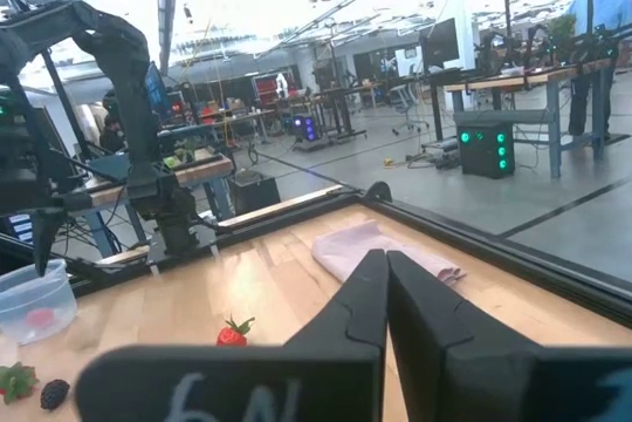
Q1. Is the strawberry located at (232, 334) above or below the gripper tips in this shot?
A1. Below

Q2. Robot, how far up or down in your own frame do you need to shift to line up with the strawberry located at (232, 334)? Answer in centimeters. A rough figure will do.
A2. down: 22

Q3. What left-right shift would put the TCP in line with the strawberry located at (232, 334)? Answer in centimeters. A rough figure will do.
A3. left: 14

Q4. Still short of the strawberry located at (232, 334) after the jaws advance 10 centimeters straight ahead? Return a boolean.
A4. True

